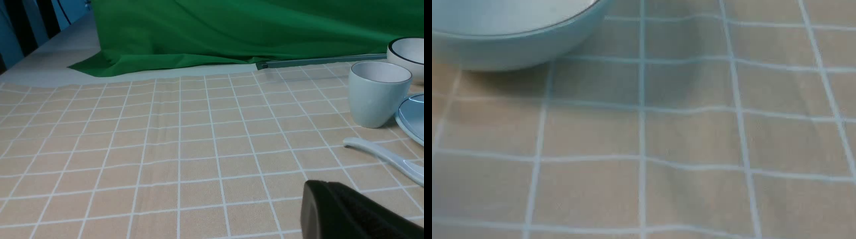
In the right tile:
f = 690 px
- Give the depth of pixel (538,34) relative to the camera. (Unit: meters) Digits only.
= 0.313
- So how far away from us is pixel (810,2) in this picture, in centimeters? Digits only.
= 42.0
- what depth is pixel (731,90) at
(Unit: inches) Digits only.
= 14.0
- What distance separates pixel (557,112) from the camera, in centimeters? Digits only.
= 33.4
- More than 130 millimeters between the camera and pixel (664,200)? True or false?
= True
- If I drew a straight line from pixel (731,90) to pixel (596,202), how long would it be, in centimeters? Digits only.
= 10.3
